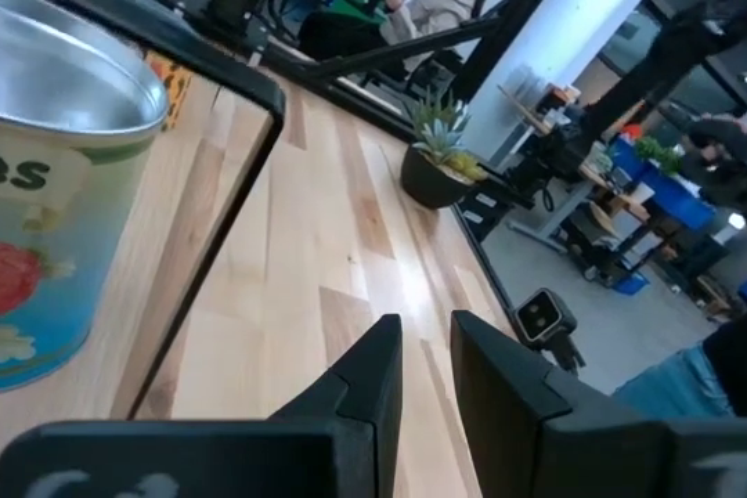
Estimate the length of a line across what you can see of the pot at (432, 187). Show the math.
True span ≈ 8.3 cm
Edges: (403, 166), (456, 201)
Span in pixels = sqrt((456 - 403)^2 + (201 - 166)^2) = 64 px
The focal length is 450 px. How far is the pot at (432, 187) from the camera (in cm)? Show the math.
Distance = focal length * true span / span in pixels = 450 * 8.3 / 64 = 58.4 cm
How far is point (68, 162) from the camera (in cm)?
10.0
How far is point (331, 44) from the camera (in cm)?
209.9
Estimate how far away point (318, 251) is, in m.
0.381
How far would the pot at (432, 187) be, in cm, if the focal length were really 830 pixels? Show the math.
Distance = focal length * true span / span in pixels = 830 * 8.3 / 64 = 107.6 cm
